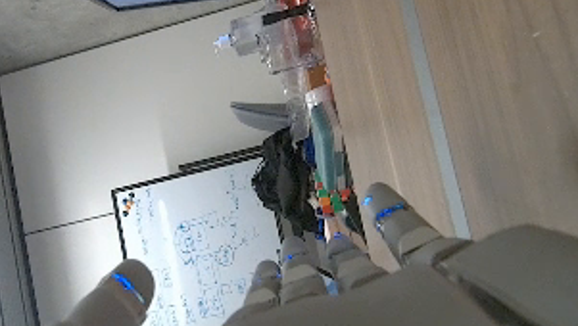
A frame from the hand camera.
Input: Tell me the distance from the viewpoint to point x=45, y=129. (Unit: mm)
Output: 2220 mm.
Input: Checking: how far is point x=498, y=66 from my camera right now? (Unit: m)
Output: 0.19 m.
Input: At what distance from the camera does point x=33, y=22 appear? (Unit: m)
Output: 1.88 m.
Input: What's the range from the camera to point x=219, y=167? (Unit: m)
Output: 1.99 m.
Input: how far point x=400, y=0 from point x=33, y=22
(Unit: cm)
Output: 213 cm.
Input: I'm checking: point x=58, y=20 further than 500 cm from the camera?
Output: No.
